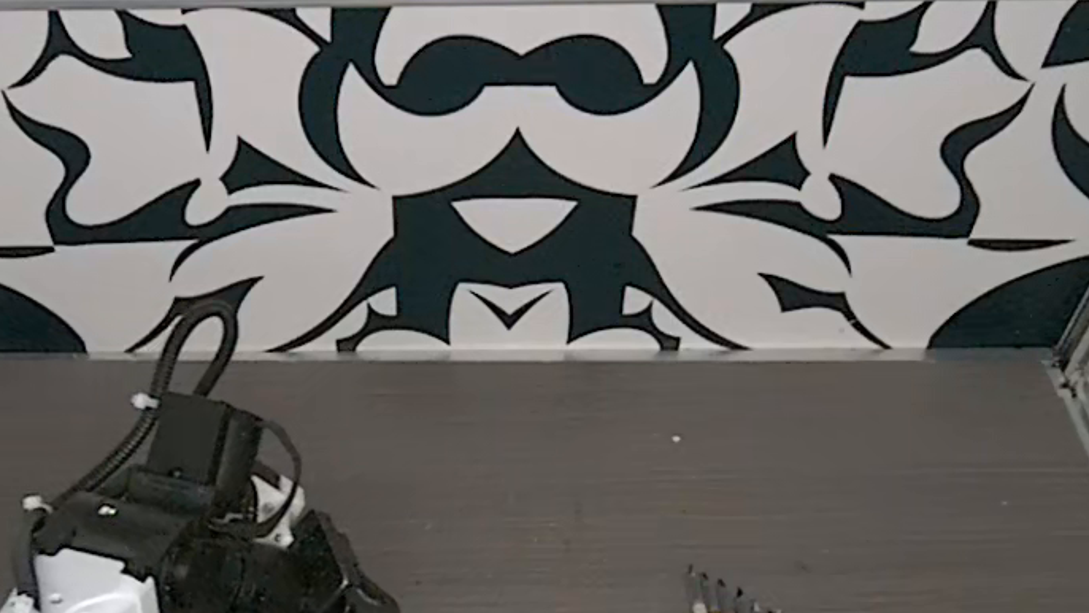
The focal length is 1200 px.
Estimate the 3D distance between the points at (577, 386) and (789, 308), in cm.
23.1
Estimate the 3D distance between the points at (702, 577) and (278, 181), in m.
0.53
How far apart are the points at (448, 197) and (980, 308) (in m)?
0.56
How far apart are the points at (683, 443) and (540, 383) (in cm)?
16.7
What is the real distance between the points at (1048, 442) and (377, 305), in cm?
68.8
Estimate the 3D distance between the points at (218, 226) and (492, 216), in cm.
26.4
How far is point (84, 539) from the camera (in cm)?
61.0
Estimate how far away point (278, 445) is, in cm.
71.7
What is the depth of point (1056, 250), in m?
1.18
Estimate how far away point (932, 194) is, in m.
1.13
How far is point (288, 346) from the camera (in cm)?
127.3
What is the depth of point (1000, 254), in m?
1.19
